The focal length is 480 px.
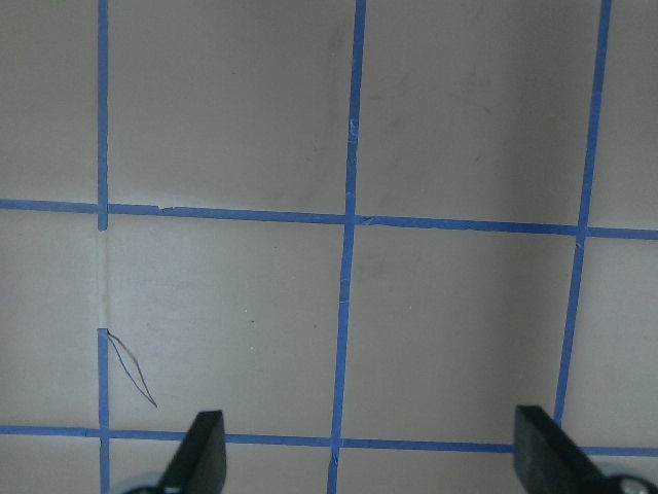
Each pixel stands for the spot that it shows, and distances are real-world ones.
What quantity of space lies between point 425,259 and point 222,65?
276 millimetres

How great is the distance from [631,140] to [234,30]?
0.406 metres

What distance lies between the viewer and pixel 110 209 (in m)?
0.475

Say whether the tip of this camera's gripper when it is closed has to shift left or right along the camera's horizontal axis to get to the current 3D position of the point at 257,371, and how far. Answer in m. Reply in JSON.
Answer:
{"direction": "left", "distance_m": 0.089}

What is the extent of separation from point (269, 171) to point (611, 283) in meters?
0.371

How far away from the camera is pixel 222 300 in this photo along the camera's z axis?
49.1 cm

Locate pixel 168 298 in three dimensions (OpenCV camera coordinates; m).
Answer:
(-0.167, 0.053, 0.489)

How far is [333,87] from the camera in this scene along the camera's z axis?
18.30 inches

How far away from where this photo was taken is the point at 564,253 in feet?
1.613

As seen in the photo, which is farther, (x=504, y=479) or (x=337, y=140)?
(x=504, y=479)

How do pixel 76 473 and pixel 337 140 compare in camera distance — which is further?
pixel 76 473

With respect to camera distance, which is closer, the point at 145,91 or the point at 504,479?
the point at 145,91

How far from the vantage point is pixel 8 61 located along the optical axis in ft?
1.491

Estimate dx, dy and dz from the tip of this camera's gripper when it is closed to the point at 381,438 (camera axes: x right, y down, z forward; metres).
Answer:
(0.043, 0.148, 0.354)

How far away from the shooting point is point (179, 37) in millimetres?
455

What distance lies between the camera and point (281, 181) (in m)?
0.476

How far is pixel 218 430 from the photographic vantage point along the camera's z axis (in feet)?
0.455

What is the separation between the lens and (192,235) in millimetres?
481

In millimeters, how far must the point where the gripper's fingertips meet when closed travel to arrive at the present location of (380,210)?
338

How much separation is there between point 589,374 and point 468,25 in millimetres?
381

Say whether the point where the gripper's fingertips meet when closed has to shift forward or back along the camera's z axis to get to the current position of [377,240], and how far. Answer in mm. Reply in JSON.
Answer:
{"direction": "forward", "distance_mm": 326}

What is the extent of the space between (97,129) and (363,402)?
0.386 m

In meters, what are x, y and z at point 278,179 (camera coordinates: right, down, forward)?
(-0.053, -0.067, 0.475)

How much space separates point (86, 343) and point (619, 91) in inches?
23.41

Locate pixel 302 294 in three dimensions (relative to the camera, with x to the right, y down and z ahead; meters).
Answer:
(-0.029, 0.049, 0.492)
